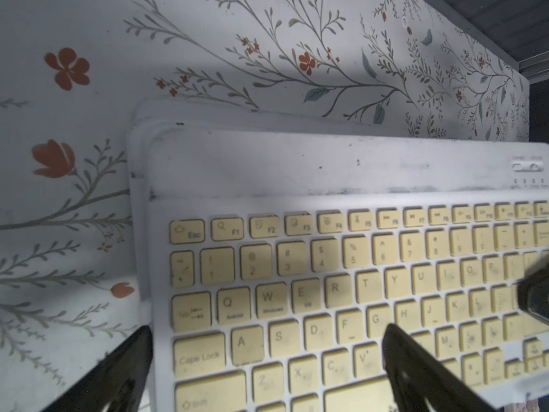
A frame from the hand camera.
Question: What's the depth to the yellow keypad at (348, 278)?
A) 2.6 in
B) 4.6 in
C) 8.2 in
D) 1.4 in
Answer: B

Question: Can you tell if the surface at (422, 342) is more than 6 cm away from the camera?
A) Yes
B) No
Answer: A

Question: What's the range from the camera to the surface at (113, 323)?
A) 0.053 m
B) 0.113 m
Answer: B

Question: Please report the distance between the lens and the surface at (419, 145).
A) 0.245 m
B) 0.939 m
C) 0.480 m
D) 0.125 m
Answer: D

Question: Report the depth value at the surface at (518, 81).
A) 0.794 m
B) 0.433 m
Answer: B

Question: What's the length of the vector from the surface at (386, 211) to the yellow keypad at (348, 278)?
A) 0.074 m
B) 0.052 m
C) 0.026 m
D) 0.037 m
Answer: D

